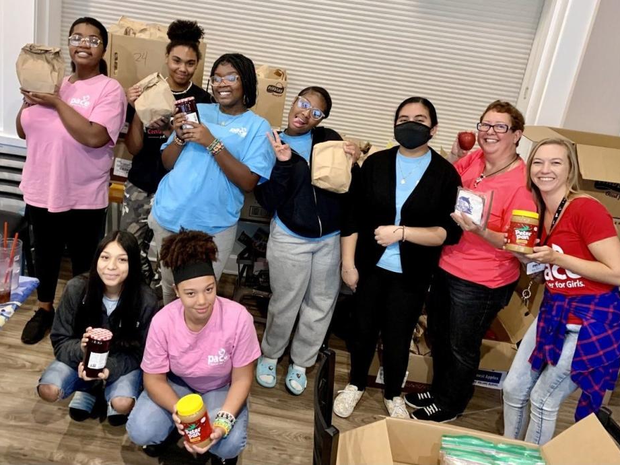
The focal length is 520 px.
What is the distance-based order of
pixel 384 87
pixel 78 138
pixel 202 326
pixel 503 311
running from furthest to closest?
pixel 384 87 > pixel 503 311 > pixel 78 138 > pixel 202 326

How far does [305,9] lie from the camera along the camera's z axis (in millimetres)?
3412

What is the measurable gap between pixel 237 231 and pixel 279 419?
1507 millimetres

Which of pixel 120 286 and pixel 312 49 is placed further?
pixel 312 49

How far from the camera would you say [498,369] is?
9.12 ft

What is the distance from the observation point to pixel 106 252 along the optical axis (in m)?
2.03

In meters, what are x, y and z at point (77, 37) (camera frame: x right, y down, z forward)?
(-1.05, -0.89, 2.38)

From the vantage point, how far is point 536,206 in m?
2.02

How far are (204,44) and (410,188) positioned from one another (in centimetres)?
139

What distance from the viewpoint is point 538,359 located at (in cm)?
203

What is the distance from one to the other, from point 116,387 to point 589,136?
2.81 m

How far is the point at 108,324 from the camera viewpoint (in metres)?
2.16

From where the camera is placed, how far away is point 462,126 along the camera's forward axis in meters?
3.65

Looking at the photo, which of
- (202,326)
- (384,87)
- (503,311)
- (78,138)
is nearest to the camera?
(202,326)

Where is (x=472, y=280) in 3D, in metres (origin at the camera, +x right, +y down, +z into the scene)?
(0.70, 0.21, 2.25)

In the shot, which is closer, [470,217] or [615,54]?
[470,217]

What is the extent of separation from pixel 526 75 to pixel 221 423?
2945 mm

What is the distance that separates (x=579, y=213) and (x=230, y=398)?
1.43m

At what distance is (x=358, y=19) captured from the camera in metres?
3.41

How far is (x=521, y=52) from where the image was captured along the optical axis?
11.3 ft

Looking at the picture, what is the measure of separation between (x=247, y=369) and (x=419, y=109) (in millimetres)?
1251

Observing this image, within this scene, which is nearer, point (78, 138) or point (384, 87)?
point (78, 138)

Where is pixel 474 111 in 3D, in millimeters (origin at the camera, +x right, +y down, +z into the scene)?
(1138, -836, 3615)
